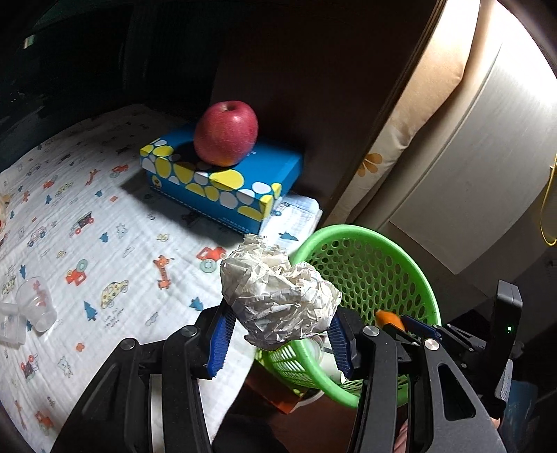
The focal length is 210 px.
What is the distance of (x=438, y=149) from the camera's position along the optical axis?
420mm

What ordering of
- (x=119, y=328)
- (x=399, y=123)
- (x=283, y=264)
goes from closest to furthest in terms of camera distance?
(x=283, y=264)
(x=119, y=328)
(x=399, y=123)

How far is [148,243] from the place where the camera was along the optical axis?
0.27 meters

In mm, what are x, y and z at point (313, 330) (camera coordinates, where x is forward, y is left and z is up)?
(88, -16, -41)

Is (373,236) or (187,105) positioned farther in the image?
(187,105)

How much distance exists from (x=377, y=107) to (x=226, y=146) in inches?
9.01

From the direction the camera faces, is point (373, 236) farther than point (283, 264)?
Yes

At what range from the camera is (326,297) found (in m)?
0.09

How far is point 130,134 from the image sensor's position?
1.370 ft

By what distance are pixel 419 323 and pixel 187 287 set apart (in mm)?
291

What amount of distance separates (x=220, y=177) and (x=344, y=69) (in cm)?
24.5

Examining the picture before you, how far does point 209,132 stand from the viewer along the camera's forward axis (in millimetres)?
222

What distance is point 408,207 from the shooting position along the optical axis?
1.807ft

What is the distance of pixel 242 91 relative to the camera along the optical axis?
0.32 meters

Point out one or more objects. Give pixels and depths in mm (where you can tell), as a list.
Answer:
- crumpled white paper ball (279, 292): 89 mm
- red apple (225, 133): 225 mm
- green mesh basket (348, 230)
- printed cloth (104, 227): 257 mm

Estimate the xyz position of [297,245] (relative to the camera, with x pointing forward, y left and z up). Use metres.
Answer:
(0.323, -0.029, -0.012)

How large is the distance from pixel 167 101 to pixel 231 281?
72.5 cm

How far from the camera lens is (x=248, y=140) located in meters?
0.25
